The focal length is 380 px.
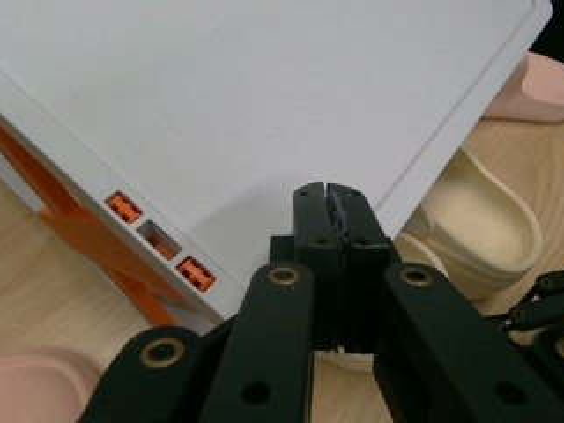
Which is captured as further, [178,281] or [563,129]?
[563,129]

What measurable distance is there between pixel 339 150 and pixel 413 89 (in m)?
0.05

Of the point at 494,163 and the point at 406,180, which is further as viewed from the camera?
the point at 494,163

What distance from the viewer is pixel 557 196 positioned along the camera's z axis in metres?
0.38

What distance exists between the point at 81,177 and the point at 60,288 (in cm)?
18.1

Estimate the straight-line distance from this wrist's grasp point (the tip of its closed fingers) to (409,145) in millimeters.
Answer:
52

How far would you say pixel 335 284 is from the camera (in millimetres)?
78

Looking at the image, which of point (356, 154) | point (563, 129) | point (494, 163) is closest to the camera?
point (356, 154)

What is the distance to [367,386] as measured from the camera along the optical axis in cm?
25.9

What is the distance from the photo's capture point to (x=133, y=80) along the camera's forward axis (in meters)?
0.12

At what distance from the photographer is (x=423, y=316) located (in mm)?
61

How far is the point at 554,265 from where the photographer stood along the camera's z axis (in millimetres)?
338

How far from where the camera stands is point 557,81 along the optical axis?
0.41 metres

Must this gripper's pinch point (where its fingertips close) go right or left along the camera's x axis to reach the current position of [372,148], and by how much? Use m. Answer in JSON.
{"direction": "right", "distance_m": 0.020}

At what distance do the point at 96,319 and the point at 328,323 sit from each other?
8.43 inches

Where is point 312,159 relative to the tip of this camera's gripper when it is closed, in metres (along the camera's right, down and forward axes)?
(-0.001, -0.025, 0.013)

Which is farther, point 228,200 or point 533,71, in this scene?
point 533,71

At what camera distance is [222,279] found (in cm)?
10.0

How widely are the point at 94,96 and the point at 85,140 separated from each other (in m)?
0.02

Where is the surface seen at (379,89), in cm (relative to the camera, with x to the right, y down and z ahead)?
(3.7, -4.7, 14.5)

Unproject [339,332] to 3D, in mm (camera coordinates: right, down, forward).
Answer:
(12, 26, 82)

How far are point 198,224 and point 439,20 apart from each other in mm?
146

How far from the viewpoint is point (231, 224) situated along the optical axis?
0.361ft

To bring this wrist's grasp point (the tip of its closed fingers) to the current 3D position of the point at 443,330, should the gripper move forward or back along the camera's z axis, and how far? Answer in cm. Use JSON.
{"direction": "back", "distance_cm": 5.6}

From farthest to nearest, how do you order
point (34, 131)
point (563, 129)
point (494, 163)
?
point (563, 129) > point (494, 163) > point (34, 131)

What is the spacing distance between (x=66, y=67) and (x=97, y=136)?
28 millimetres

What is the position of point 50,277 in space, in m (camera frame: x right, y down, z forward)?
(-0.152, 0.043, 0.251)
